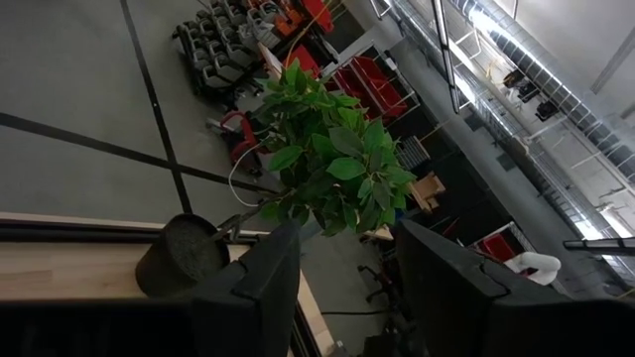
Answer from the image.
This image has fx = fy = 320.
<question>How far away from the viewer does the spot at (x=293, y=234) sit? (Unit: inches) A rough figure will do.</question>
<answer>approx. 4 inches</answer>
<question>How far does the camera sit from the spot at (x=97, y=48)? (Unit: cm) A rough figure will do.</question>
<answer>approx. 227 centimeters</answer>
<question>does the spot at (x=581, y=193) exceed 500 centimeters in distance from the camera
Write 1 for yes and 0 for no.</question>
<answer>0</answer>
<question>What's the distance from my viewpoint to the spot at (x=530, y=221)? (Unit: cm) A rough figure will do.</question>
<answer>approx. 404 centimeters</answer>
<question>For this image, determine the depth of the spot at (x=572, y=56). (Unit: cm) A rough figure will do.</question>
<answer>approx. 318 centimeters</answer>
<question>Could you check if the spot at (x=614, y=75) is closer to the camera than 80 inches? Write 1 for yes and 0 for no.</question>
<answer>0</answer>
